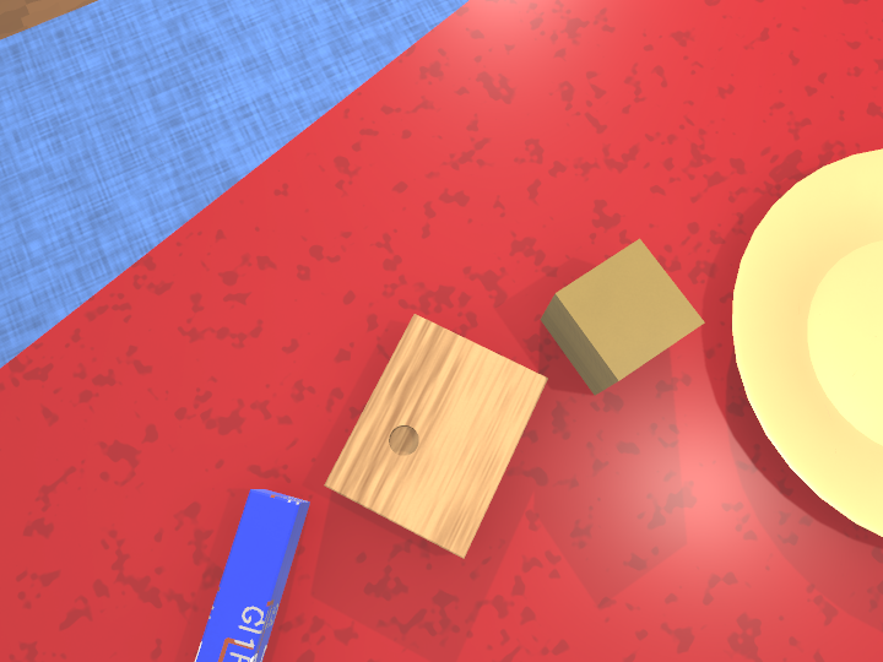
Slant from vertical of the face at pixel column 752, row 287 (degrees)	73
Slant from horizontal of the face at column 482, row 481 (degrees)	0
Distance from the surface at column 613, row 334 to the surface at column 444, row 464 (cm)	7.9
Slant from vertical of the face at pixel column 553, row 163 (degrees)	90
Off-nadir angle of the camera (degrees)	13
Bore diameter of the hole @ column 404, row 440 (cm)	1.2
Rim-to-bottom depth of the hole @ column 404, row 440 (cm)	0.5
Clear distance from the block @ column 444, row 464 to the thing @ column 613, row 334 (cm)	1.6
